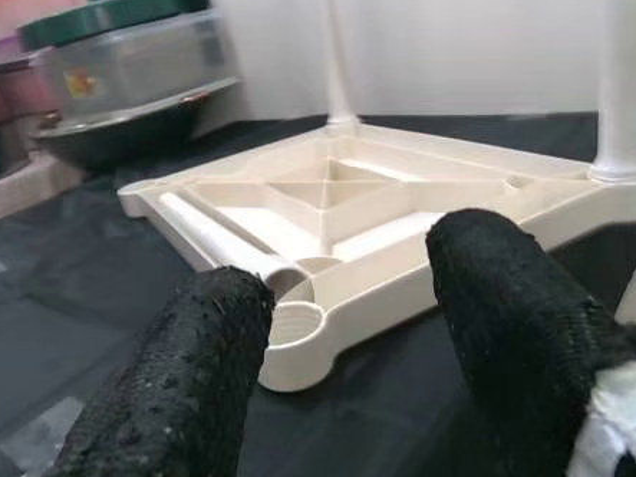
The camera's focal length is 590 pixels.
Please determine whether the spot at pixel column 496, row 300 is closer to the camera than the spot at pixel column 61, row 368.
Answer: yes
Please determine whether the spot at pixel column 157, row 329 is closer to the camera than the spot at pixel column 187, row 36.
Answer: yes
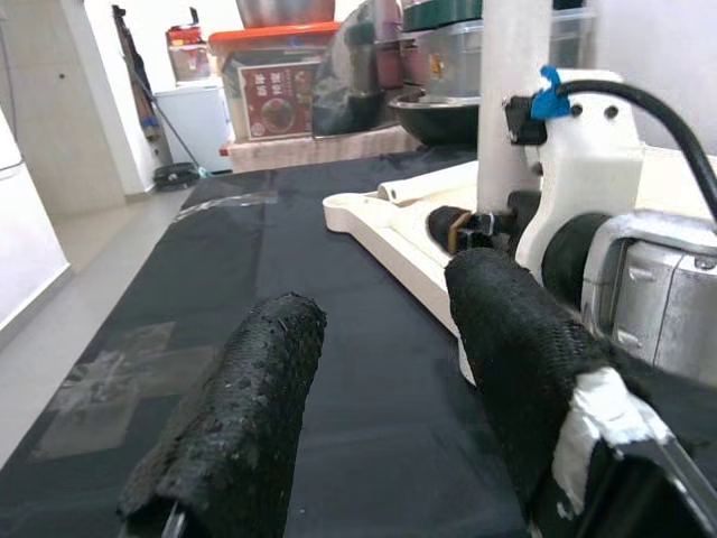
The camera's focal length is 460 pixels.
Please determine whether the spot at pixel column 343, row 71 is closer to the camera than the spot at pixel column 331, row 509.
Answer: no
Please determine whether the spot at pixel column 638, row 279 is closer to the camera than the spot at pixel column 499, row 484.
Answer: yes
